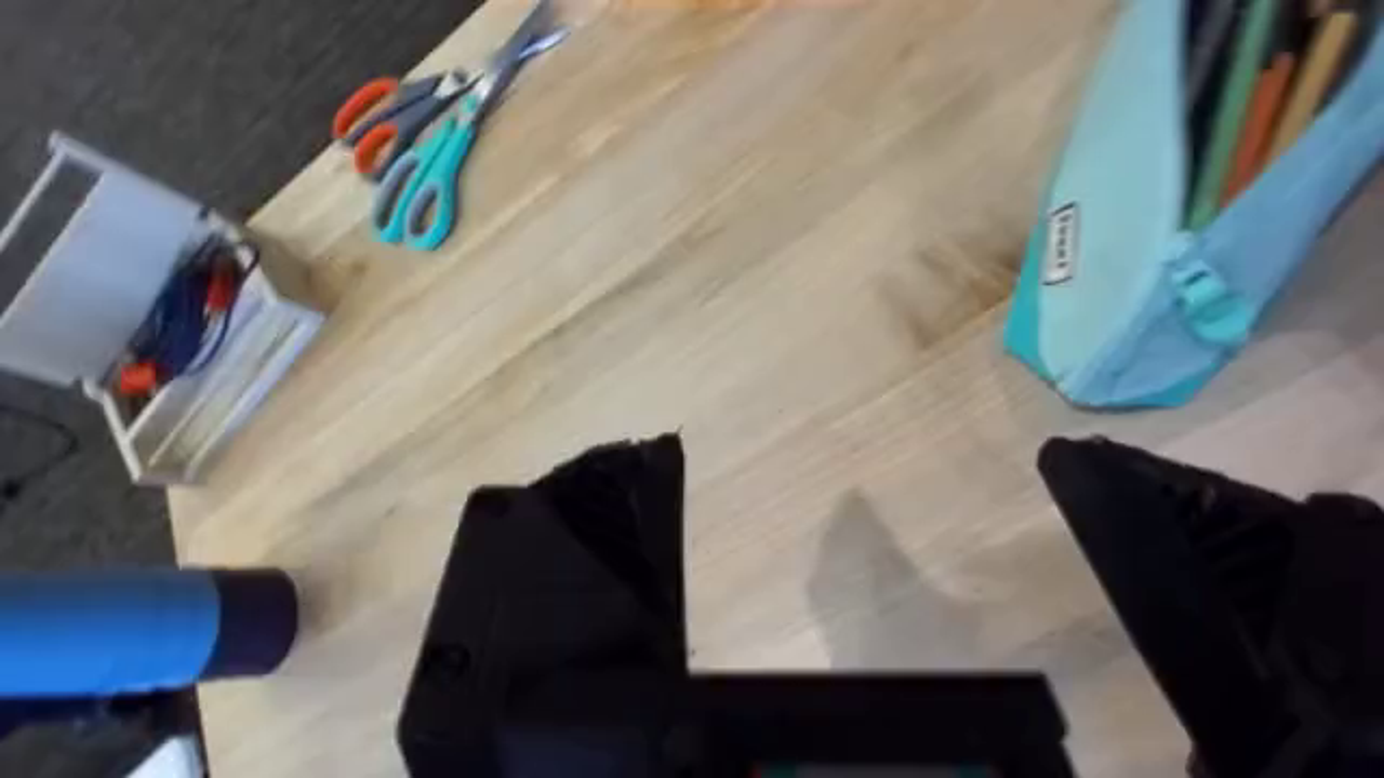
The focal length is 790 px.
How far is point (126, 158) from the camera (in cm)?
247.7
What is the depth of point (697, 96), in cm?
47.6
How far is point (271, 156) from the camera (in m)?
2.161
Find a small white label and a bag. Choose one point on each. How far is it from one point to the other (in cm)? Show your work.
Small white label: at (1065, 223), depth ≈ 32.0 cm
Bag: at (1147, 292), depth ≈ 26.5 cm
Gap across the image ≈ 3.5 cm
Depth gap = 32.0 − 26.5 = 5.5 cm
Distance = √(gap across the image² + depth gap²) = √(3.5² + 5.5²) = 6.5 cm
